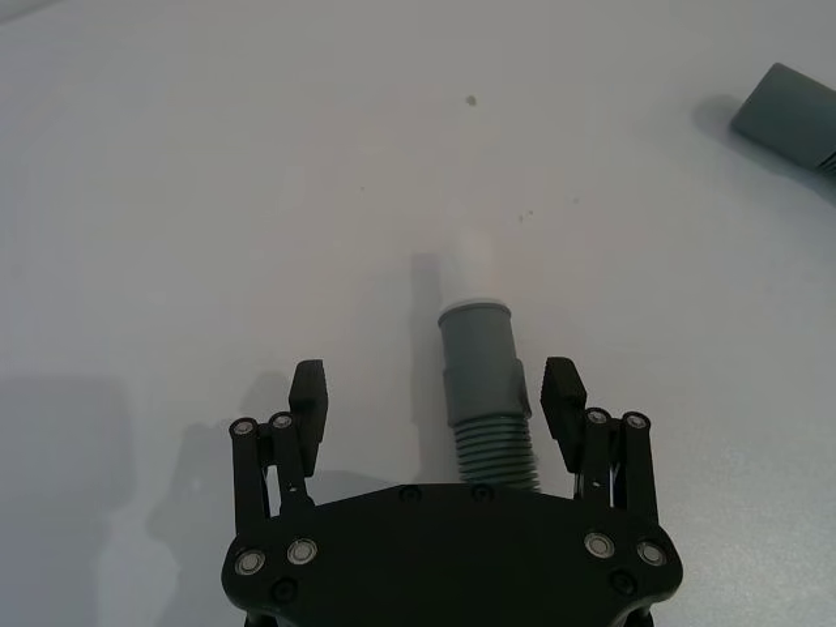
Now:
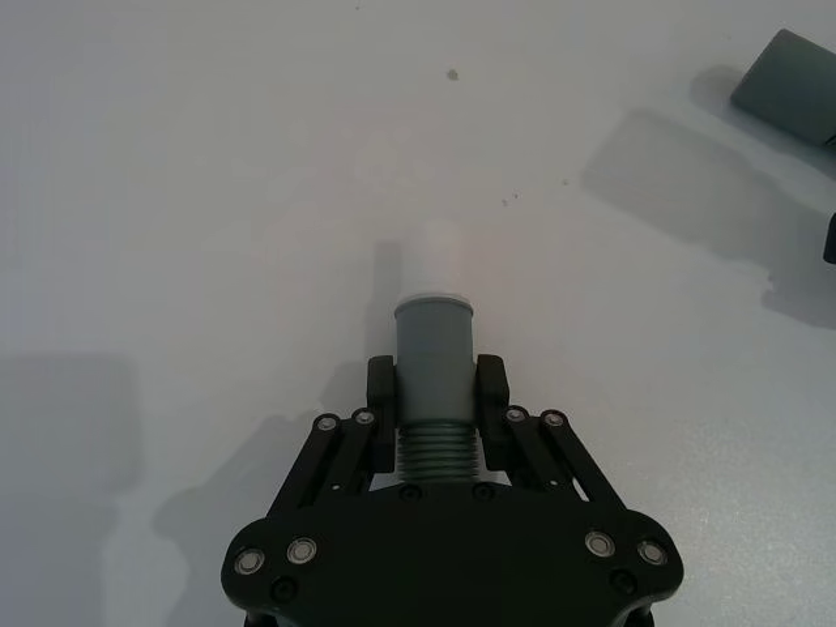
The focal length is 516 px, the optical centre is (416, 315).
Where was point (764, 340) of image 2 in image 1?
[773, 351]
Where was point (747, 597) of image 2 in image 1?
[766, 601]
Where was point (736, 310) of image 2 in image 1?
[744, 322]
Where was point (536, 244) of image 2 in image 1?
[552, 257]
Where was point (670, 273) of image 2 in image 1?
[680, 286]
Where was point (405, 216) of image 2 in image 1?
[427, 229]
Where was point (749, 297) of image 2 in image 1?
[756, 310]
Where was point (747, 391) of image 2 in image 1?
[758, 399]
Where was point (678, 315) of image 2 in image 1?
[689, 326]
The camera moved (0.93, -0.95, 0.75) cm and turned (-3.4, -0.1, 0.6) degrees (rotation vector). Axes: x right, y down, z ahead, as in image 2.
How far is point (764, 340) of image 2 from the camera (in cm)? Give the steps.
In image 1: (773, 351)
Lens distortion: small
Corrected for the turn = (773, 351) rotated by (3.4, 0.1, -0.6) degrees = (774, 317)
Shift in y = 317 - 340 = -23 px
Pixels from centre = 317 - 315 = 2 px
Depth = (focal length * move down - pixels from centre * move ahead) / shift = (516 * (-0.95) - 2 * 0.75) / (-23) = (-490.2 - 1.5) / (-23) = -491.7 / (-23) = 21.4 cm
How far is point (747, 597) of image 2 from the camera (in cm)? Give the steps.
In image 1: (766, 601)
Lens distortion: small
Corrected for the turn = (766, 601) rotated by (3.4, 0.1, -0.6) degrees = (760, 559)
Shift in y = 559 - 597 = -38 px
Pixels from centre = 559 - 315 = 244 px
Depth = (focal length * move down - pixels from centre * move ahead) / shift = (516 * (-0.95) - 244 * 0.75) / (-38) = (-490.2 - 183) / (-38) = -673.2 / (-38) = 17.7 cm
